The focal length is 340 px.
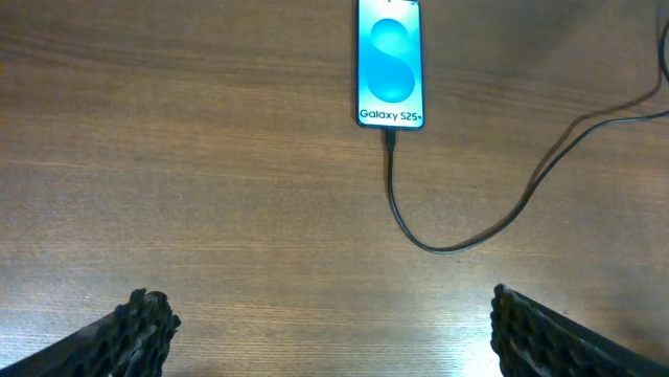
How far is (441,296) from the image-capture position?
353 millimetres

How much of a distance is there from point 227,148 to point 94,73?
0.492 ft

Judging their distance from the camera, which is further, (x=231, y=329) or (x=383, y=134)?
(x=383, y=134)

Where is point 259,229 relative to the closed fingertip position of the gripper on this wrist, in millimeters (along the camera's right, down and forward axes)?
(-73, 6, 239)

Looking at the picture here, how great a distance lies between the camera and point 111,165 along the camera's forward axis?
32.3cm

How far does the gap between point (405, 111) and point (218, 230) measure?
230mm

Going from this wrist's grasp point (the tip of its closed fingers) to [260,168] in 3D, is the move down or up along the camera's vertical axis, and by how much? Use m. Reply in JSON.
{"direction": "up", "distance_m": 0.055}

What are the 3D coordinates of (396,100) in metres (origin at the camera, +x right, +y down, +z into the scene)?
(0.067, -0.098, 0.371)

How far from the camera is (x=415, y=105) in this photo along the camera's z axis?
374mm

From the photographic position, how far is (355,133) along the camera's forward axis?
367 mm

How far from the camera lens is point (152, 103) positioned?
0.338m

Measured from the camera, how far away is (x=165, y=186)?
1.073 feet

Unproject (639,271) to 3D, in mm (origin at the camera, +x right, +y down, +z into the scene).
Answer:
(358, 97, 396)

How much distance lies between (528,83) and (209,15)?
0.380m

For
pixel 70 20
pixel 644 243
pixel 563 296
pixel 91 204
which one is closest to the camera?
pixel 91 204

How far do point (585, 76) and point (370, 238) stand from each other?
1.160ft

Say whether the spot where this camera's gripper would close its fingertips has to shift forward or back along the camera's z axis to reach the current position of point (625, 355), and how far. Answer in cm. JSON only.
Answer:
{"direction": "back", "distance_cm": 3.6}

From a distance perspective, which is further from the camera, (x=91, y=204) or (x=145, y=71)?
(x=145, y=71)

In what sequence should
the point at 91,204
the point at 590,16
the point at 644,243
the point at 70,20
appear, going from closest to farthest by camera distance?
the point at 91,204
the point at 70,20
the point at 644,243
the point at 590,16

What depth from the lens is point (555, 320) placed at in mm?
72

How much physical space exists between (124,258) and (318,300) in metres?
0.185

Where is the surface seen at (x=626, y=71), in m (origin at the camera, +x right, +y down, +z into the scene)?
(0.384, -0.154, 0.442)

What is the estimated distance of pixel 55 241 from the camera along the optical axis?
305 millimetres

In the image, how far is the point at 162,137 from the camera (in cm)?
33.4

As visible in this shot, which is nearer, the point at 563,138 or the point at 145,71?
the point at 145,71

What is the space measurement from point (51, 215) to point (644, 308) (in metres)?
0.633

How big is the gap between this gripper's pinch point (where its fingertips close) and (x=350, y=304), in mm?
255
